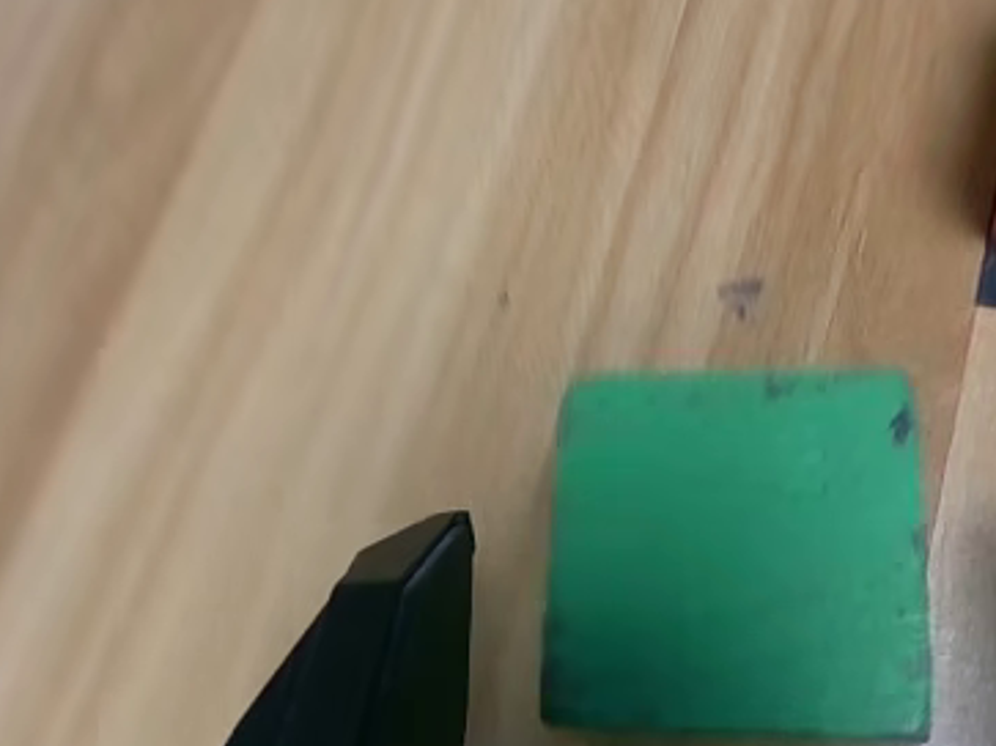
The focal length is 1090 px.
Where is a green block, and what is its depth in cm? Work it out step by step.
Location: (739, 519)
Edges: (552, 556), (923, 556)
Size in the image = 923 - 552 = 371 px
True size ~ 4.0 cm
Distance = focal length * true size / size in the image = 1090 * 4.0 / 371 = 11.8 cm
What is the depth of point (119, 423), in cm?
17.3
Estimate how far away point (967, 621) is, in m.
0.149
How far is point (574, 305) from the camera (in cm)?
17.2
